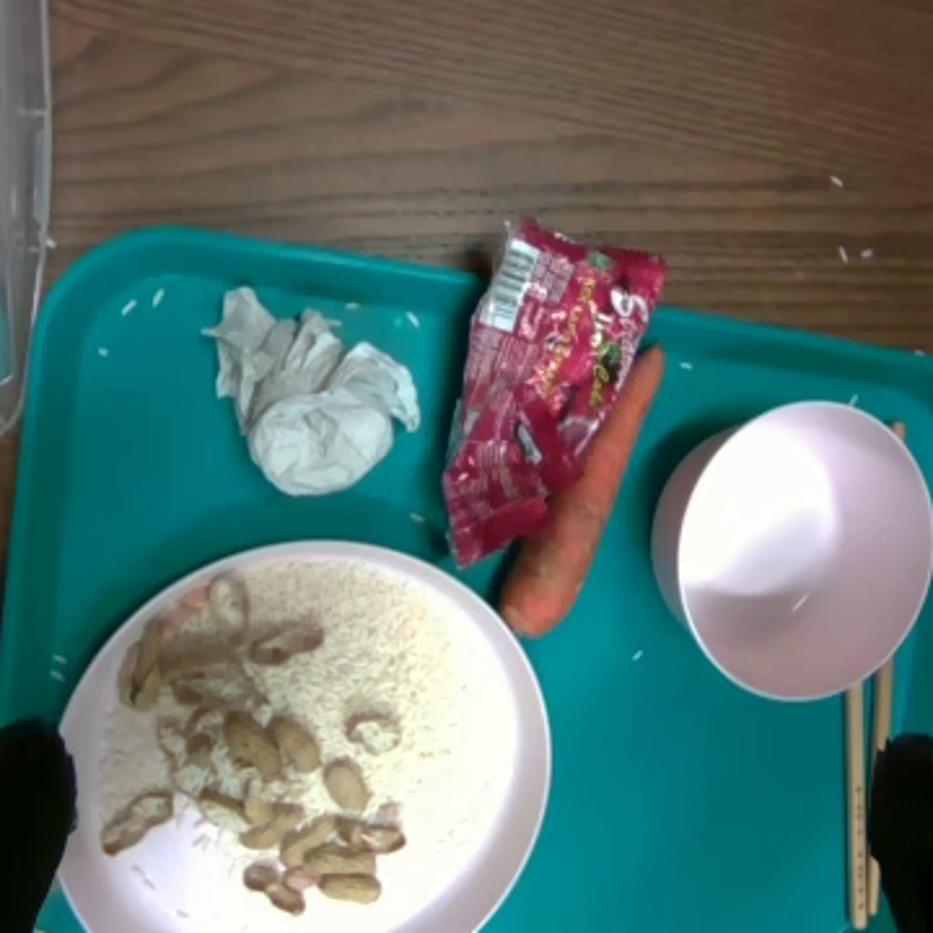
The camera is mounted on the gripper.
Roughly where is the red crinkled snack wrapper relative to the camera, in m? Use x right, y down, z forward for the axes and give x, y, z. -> [0.035, -0.061, 0.318]
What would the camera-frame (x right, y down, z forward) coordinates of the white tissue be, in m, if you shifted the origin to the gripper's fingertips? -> [-0.053, -0.059, 0.202]
